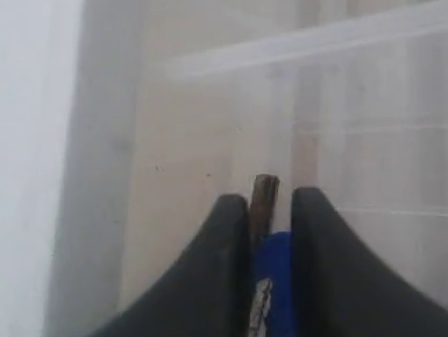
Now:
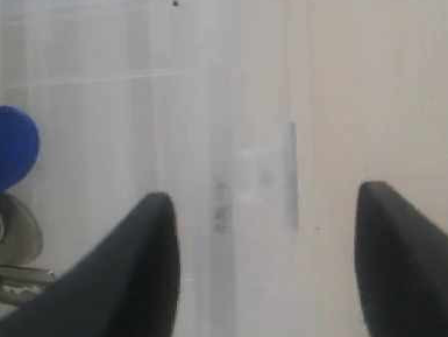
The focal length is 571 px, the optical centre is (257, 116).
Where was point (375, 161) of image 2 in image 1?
out of view
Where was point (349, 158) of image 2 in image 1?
out of view
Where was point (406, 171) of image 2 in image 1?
out of view
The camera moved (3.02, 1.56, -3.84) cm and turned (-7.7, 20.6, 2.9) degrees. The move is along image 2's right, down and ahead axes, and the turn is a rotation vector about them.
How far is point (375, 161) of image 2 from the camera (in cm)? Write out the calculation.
In image 1: out of view, so can't triangulate
Depth by eye ~ 30.1 cm
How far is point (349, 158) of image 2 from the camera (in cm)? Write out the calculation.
In image 1: out of view, so can't triangulate
Depth by eye ~ 30.8 cm
